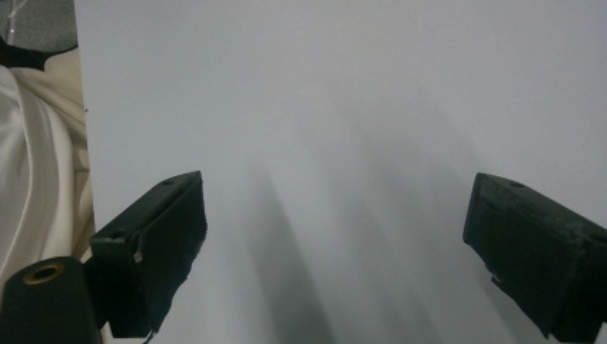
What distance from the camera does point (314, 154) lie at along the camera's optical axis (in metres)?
0.158

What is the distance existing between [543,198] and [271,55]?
0.529ft

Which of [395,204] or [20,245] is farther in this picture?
[20,245]

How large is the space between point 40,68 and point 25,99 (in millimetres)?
78

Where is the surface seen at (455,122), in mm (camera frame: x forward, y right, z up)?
(158, 78, 25)

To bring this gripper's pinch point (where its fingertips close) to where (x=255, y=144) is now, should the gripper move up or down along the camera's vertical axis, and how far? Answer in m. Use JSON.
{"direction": "up", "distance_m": 0.021}

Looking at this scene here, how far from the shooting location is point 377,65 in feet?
0.592

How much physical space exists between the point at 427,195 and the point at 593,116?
95 millimetres

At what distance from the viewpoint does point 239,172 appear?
157mm

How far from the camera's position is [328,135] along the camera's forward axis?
0.162 meters

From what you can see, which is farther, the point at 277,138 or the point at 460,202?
the point at 277,138

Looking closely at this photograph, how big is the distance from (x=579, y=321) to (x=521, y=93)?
0.446 feet

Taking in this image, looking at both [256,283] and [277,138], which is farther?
[277,138]

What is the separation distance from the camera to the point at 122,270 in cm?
6.1

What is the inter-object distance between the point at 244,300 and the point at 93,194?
0.098 metres

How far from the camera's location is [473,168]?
0.146m

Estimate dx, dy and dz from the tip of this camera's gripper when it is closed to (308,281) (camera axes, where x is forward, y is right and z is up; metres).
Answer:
(0.018, -0.007, -0.040)

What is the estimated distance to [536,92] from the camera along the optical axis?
0.162 meters

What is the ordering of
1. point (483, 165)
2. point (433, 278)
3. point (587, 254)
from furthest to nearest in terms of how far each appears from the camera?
point (483, 165)
point (433, 278)
point (587, 254)

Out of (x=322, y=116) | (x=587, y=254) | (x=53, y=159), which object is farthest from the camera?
(x=53, y=159)

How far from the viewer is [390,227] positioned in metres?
0.137

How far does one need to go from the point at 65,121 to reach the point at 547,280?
1.021 feet

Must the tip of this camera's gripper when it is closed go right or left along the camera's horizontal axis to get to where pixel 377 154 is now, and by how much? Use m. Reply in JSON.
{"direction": "right", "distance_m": 0.028}

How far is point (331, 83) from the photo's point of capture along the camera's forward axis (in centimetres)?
17.7

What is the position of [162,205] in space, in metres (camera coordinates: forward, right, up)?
(0.072, -0.032, -0.008)

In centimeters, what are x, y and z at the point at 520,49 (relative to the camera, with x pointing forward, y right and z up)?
(17.6, 12.4, 7.0)

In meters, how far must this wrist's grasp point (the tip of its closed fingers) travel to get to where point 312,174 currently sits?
0.041
